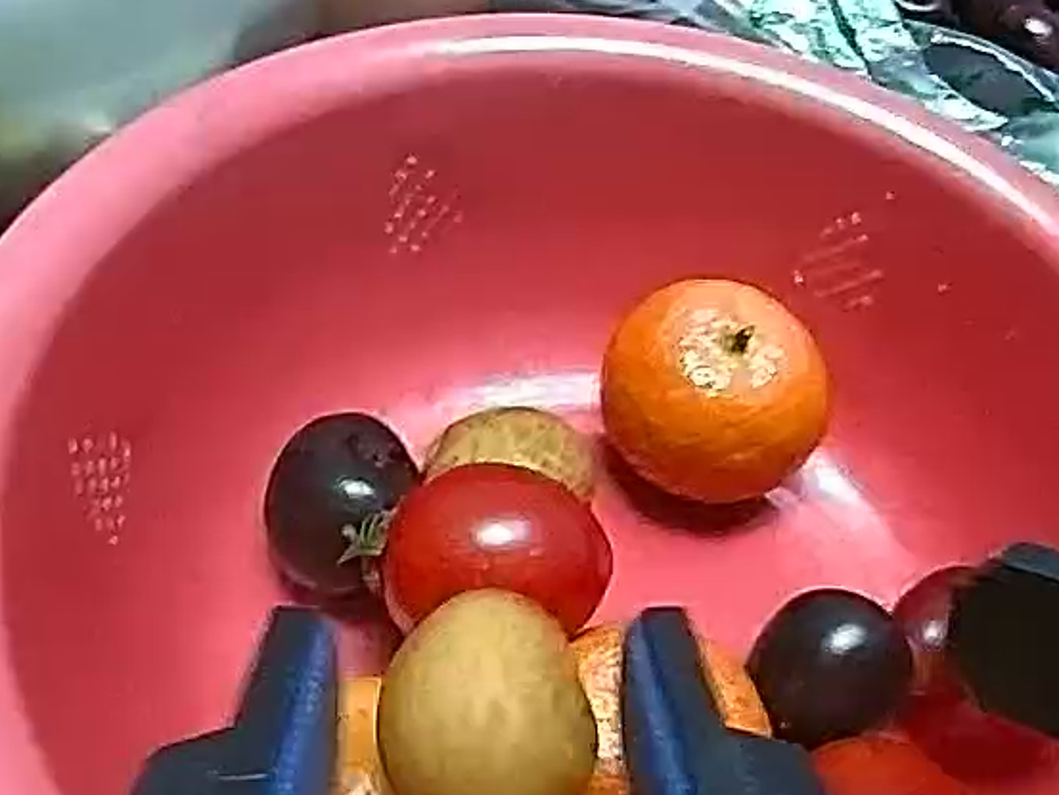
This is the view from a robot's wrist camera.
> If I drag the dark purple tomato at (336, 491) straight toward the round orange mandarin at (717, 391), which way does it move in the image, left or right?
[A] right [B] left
A
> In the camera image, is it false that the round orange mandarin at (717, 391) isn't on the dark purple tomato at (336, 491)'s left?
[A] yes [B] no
B
